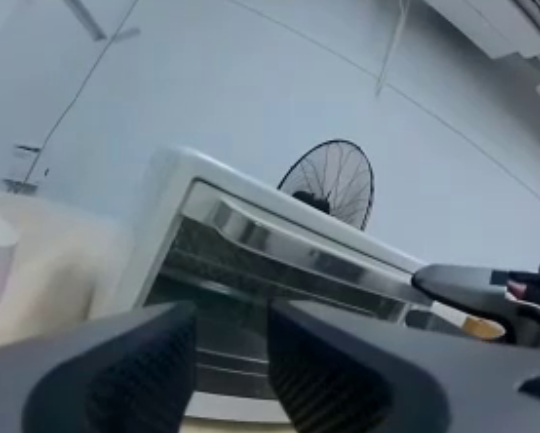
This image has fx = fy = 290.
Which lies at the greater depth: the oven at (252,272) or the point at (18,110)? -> the point at (18,110)
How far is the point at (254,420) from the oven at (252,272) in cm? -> 18 centimeters
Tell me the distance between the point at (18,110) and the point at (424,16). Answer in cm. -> 287 centimeters
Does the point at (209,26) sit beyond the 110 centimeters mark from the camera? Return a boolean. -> true
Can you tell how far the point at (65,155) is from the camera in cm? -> 145 centimeters
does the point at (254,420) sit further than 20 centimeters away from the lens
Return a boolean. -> true
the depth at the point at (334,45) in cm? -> 179 centimeters
